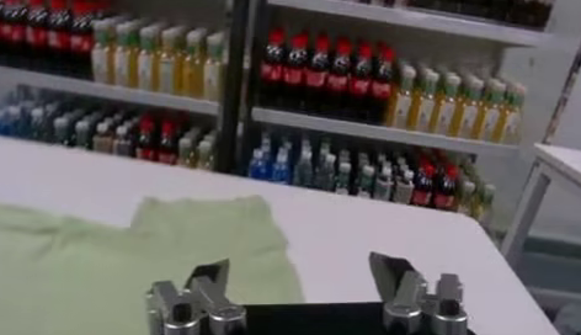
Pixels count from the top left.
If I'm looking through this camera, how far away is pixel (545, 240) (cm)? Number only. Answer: 215.3
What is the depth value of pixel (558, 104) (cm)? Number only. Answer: 118.1
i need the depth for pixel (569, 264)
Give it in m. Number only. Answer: 2.158
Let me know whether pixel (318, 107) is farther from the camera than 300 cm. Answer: No.
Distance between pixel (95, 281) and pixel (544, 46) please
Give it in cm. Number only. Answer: 138.8
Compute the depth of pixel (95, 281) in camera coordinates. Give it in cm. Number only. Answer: 38.8
